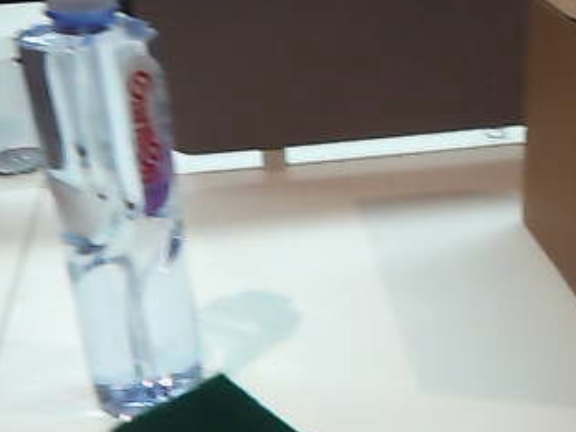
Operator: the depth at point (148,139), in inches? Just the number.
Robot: 15.7
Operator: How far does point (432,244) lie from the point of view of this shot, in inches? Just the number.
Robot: 24.5
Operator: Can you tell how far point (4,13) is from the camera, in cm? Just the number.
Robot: 131.8
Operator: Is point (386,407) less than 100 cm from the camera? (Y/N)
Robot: Y
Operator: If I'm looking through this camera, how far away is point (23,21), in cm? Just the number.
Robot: 126.8
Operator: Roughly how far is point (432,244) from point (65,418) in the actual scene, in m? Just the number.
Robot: 0.293
